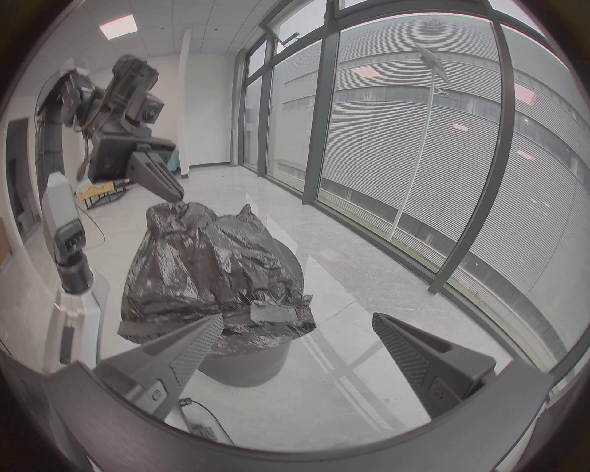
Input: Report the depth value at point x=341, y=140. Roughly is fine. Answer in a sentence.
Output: Along the camera's viewing axis, point x=341, y=140 is 1.3 meters out.
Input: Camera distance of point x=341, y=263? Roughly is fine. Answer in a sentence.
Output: From where the picture was taken, point x=341, y=263 is about 1.0 meters away.
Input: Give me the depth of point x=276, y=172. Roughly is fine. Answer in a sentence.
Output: Point x=276, y=172 sits 2.4 meters from the camera.
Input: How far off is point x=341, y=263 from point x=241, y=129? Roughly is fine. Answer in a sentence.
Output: The Euclidean distance from point x=241, y=129 to point x=341, y=263 measures 3.6 meters.
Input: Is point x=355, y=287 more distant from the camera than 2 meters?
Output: no
